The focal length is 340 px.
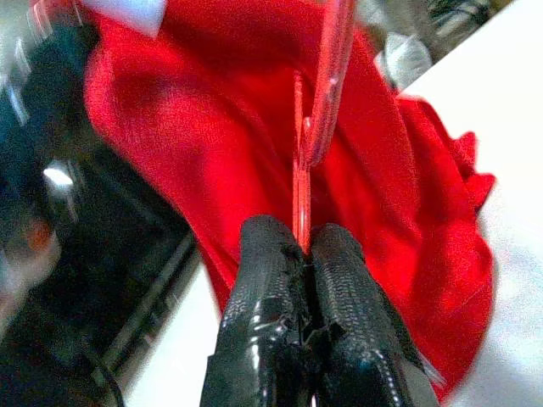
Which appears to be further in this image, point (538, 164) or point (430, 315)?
point (538, 164)

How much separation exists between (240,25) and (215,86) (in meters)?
0.024

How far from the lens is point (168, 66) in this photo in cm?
13.0

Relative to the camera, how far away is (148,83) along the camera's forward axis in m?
0.128

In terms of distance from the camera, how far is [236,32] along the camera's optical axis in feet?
0.427

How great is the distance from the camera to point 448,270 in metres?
0.232

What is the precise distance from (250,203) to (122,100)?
61 mm

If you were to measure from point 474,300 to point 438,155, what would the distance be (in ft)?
0.344

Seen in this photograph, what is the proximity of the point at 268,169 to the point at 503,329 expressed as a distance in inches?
7.27

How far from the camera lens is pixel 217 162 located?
130mm

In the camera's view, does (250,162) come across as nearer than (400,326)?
No

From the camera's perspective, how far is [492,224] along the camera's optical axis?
276mm

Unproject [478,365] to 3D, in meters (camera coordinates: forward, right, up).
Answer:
(0.204, 0.124, -0.101)

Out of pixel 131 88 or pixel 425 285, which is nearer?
pixel 131 88

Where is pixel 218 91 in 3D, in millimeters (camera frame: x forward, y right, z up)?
(136, -22, 43)

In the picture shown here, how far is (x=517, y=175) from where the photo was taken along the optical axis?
30.2 centimetres

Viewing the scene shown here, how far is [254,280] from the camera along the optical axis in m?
0.064
